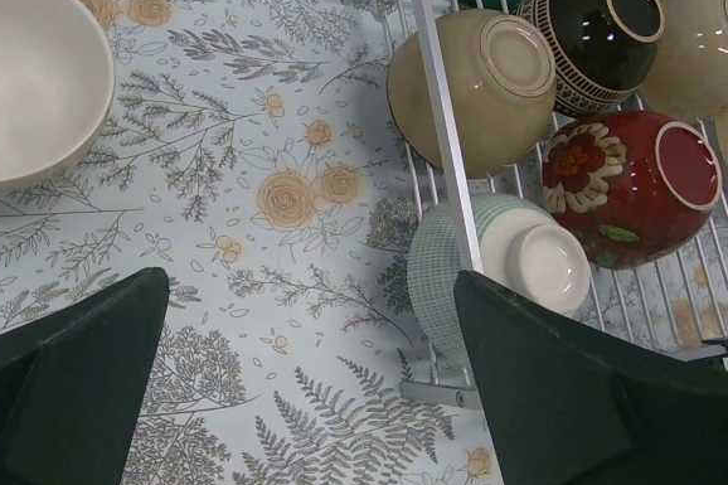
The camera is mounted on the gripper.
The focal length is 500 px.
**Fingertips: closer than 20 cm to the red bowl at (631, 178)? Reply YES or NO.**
NO

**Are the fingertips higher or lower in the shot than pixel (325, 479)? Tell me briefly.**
The fingertips are higher in the shot.

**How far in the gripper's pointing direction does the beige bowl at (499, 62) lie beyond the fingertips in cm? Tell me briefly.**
Roughly 16.7 cm.

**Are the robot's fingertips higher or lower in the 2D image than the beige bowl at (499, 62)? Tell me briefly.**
In the 2D image, the robot's fingertips appear lower than the beige bowl at (499, 62).

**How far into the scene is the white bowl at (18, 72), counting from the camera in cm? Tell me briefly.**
Roughly 29.6 cm.

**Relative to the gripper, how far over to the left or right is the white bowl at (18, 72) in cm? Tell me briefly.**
From here, 18.0 cm left.

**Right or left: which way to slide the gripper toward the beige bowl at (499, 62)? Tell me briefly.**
right

